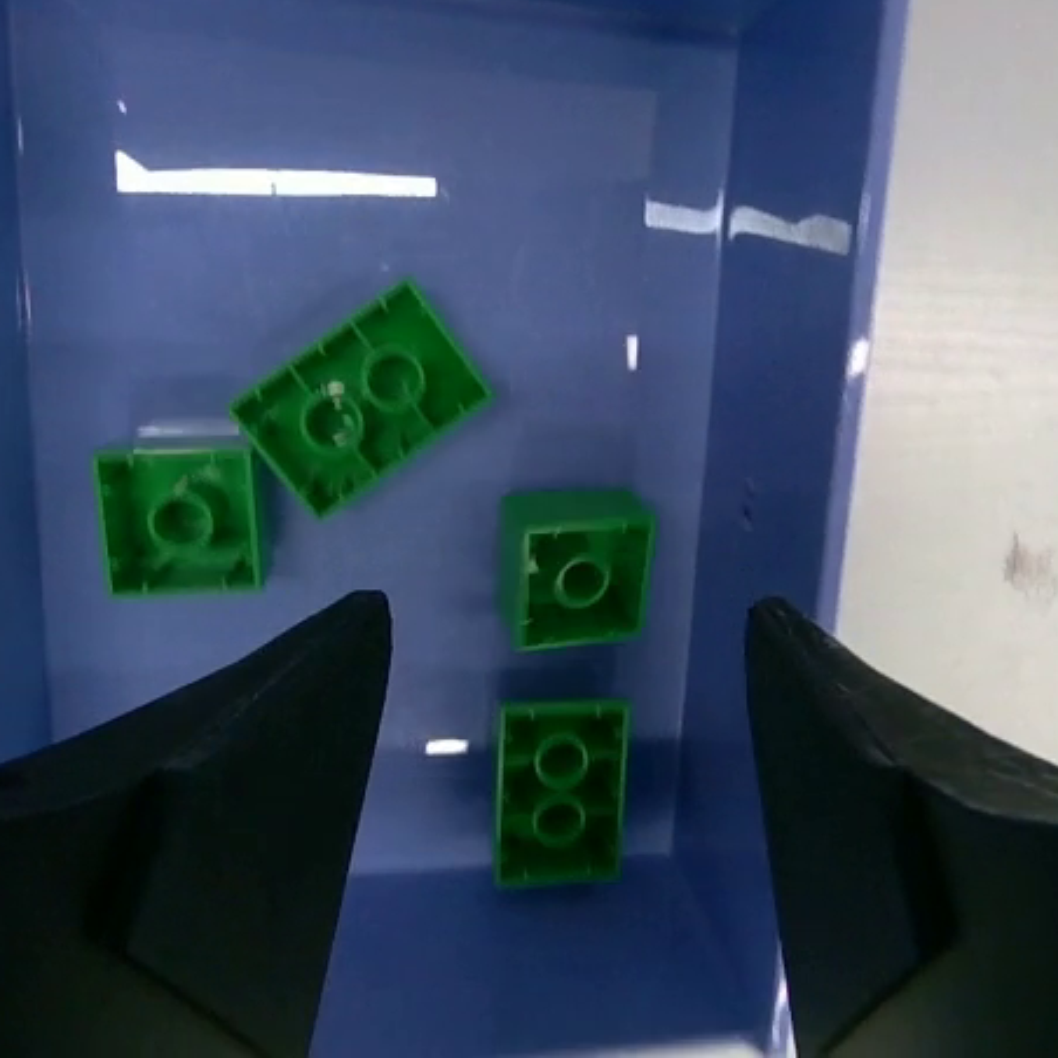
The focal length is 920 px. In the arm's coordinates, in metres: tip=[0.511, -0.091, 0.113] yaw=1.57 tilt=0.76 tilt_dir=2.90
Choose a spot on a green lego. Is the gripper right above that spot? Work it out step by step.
Green lego: at (574, 565)
Spot straight below the gripper: (513, 546)
Error right in the image ≈ 0.014 m
Error up in the image ≈ -0.004 m
Image right, in the arm's axes = (cos(yaw), sin(yaw)) = (cos(1.57), sin(1.57)) = (0.001, 1.000)
Image up, in the arm's axes = (-sin(yaw), cos(yaw)) = (-1.000, 0.001)
Move = error right × image right + error up × image up = 0.014 × (0.001, 1.000) + (-0.004) × (-1.000, 0.001) = (0.004, 0.014) m
Goal = tip + move = (0.511, -0.091) + (0.004, 0.014) = (0.515, -0.077) m
Distance to move = √(0.004² + 0.014²) = 0.015 m
Lined up (within 0.02 m)? 0.015 < 0.02, so yes
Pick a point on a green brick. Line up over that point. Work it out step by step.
Green brick: at (387, 380)
Spot straight below the gripper: (513, 546)
Error right in the image ≈ -0.027 m
Error up in the image ≈ 0.038 m
Image right, in the arm's axes = (cos(yaw), sin(yaw)) = (cos(1.57), sin(1.57)) = (0.001, 1.000)
Image up, in the arm's axes = (-sin(yaw), cos(yaw)) = (-1.000, 0.001)
Move = error right × image right + error up × image up = -0.027 × (0.001, 1.000) + 0.038 × (-1.000, 0.001) = (-0.038, -0.027) m
Goal = tip + move = (0.511, -0.091) + (-0.038, -0.027) = (0.473, -0.118) m
Distance to move = √((-0.038)² + (-0.027)²) = 0.047 m
Lined up to begin with (within 0.02 m)? 0.047 ≥ 0.02, so no
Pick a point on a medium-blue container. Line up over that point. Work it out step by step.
Medium-blue container: at (148, 155)
Spot straight below the gripper: (513, 546)
Error right in the image ≈ -0.076 m
Error up in the image ≈ 0.086 m
Image right, in the arm's axes = (cos(yaw), sin(yaw)) = (cos(1.57), sin(1.57)) = (0.001, 1.000)
Image up, in the arm's axes = (-sin(yaw), cos(yaw)) = (-1.000, 0.001)
Move = error right × image right + error up × image up = -0.076 × (0.001, 1.000) + 0.086 × (-1.000, 0.001) = (-0.086, -0.076) m
Goal = tip + move = (0.511, -0.091) + (-0.086, -0.076) = (0.425, -0.167) m
Distance to move = √((-0.086)² + (-0.076)²) = 0.115 m
Lined up to begin with (within 0.02 m)? 0.115 ≥ 0.02, so no
